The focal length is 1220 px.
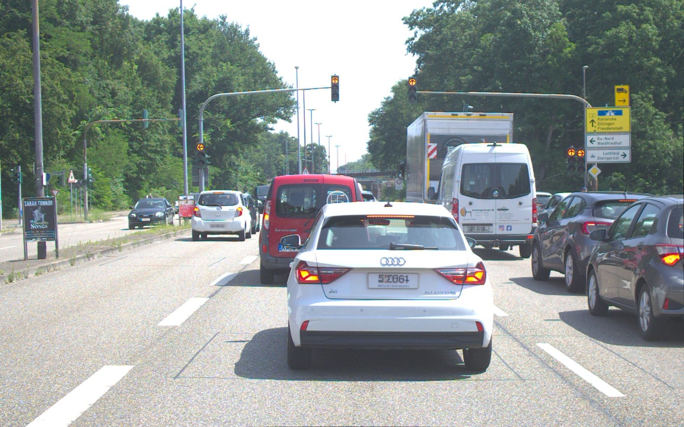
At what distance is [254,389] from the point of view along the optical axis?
9359mm

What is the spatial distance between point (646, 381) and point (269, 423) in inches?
139

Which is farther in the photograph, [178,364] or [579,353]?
[579,353]

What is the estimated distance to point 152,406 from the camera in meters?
8.52

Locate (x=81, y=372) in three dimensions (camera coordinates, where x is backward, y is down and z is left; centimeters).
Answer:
(-1008, 134, 213)

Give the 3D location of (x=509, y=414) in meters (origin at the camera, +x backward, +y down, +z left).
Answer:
(-8.36, 1.40, -1.16)

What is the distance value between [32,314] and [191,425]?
23.9 ft

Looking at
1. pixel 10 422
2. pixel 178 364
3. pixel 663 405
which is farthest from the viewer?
pixel 178 364

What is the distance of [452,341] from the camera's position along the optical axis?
9591 millimetres

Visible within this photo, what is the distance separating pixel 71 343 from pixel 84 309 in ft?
11.1

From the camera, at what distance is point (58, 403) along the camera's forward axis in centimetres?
869

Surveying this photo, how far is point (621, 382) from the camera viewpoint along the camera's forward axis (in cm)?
982

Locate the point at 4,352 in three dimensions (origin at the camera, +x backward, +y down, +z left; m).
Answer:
(-11.29, 1.32, 3.10)

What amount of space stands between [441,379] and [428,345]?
0.41 meters

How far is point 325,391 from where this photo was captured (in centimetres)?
929

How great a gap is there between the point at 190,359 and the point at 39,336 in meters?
2.37

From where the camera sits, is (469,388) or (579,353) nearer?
(469,388)

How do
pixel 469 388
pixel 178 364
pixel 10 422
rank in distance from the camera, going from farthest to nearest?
pixel 178 364 → pixel 469 388 → pixel 10 422

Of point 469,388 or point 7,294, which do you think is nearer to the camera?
point 469,388

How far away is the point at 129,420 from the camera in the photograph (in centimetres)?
807

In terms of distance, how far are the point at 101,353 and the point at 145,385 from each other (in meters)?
1.82

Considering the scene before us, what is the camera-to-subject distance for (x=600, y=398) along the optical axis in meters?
9.03

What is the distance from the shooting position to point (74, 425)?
7.85 meters
